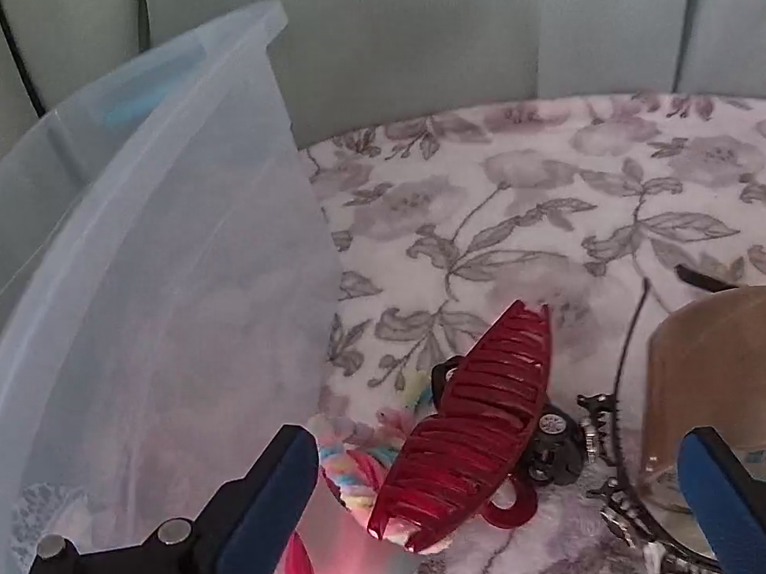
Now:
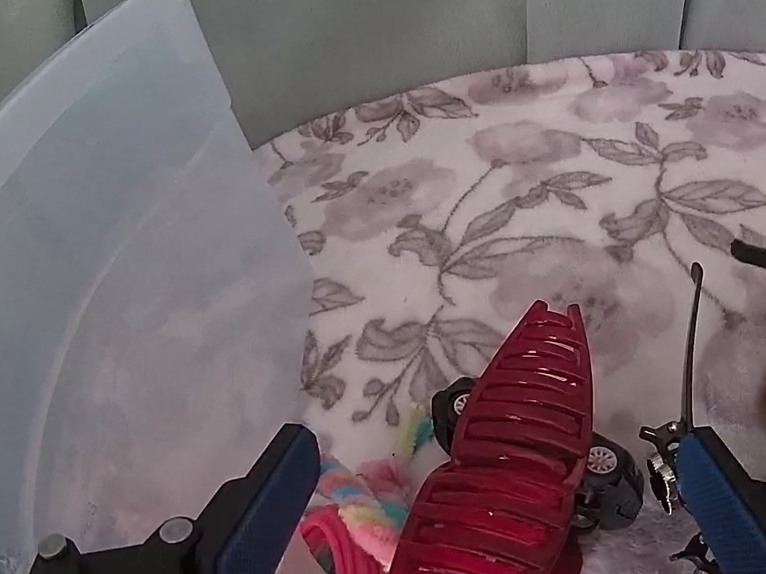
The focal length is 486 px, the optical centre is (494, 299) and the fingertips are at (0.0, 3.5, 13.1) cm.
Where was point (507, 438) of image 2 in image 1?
[476, 406]
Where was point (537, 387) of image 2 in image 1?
[506, 366]
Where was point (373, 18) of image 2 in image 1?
[404, 50]
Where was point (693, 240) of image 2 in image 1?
[657, 262]
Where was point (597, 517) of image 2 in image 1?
[551, 473]
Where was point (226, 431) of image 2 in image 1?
[263, 391]
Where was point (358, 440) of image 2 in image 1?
[372, 400]
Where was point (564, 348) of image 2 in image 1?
[532, 337]
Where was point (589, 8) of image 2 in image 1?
[594, 52]
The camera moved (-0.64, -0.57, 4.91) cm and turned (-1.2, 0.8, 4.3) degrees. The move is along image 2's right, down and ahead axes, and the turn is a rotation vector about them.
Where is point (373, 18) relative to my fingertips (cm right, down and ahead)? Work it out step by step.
Same point in image 1: (404, 50)
Lens distortion: too large to triangulate
Depth by eye ≈ 25.6 cm
Right of the camera ≈ -7.4 cm
Down from the camera ≈ -17.3 cm
From the fingertips = (right, down, depth) − fingertips = (-7.4, -17.3, 25.6) − (0.0, 3.5, 13.1) = (-7.4, -20.8, 12.5) cm
If I closed now, would that point be between the fingertips? no
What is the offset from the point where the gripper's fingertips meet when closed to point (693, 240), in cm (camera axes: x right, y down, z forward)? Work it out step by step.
Same point in image 1: (657, 262)
Lens distortion: too large to triangulate
Depth by eye ≈ 20.8 cm
Right of the camera ≈ 9.1 cm
Down from the camera ≈ -2.7 cm
From the fingertips = (right, down, depth) − fingertips = (9.1, -2.7, 20.8) − (0.0, 3.5, 13.1) = (9.1, -6.2, 7.7) cm
If I closed now, would that point be between the fingertips? no
